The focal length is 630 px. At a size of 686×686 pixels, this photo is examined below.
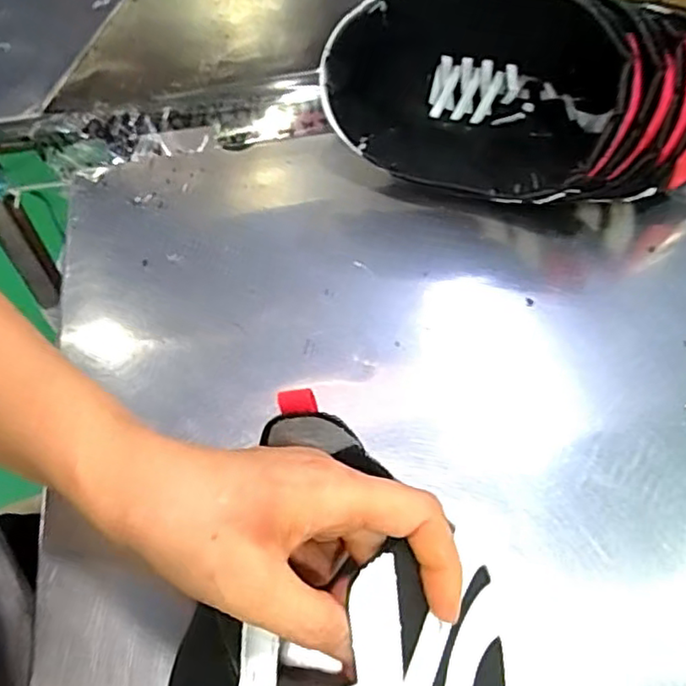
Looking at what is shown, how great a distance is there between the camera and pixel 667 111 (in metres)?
0.411

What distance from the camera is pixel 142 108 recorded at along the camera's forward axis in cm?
54.1

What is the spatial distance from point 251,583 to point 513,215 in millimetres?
356

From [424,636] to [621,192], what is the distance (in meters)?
0.334

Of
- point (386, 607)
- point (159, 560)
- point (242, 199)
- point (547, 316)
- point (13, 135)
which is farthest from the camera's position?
point (13, 135)

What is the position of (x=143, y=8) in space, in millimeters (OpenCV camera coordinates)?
(-151, -251, 471)

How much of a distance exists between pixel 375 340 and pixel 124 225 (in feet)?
0.712

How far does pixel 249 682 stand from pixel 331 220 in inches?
12.98

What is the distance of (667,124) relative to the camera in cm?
41.6

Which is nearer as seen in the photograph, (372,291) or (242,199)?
(372,291)

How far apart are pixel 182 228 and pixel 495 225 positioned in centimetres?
23.4

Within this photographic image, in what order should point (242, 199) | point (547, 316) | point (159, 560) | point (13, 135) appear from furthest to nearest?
point (13, 135) → point (242, 199) → point (547, 316) → point (159, 560)

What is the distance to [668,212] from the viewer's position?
48.5 cm

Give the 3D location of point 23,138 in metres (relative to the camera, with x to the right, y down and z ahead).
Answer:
(-0.284, -0.181, 0.552)

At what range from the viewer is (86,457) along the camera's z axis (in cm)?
22.9

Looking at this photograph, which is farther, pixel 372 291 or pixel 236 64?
pixel 236 64

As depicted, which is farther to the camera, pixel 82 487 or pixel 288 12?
pixel 288 12

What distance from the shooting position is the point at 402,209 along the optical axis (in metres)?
0.490

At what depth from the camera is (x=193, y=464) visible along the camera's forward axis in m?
0.232

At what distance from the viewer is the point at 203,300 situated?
16.78 inches

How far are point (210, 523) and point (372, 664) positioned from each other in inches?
3.26

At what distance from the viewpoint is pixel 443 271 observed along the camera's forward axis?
0.441 m

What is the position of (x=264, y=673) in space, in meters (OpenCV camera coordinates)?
(-0.031, 0.127, 0.242)
